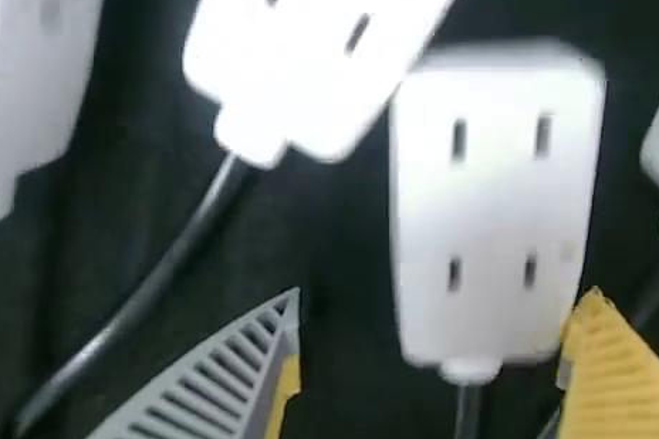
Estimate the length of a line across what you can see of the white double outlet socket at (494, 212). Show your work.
True size ~ 3.3 cm
Endpoints: (392, 212), (590, 212)
Apparent size = 590 - 392 = 198 px
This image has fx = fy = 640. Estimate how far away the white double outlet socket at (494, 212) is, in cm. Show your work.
Depth = focal length * true size / apparent size = 640 * 3.3 / 198 = 10.7 cm
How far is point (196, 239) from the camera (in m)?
0.114
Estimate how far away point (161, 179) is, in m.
0.118
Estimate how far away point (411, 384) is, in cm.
13.7
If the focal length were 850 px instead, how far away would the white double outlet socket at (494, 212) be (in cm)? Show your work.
Depth = focal length * true size / apparent size = 850 * 3.3 / 198 = 14.2 cm
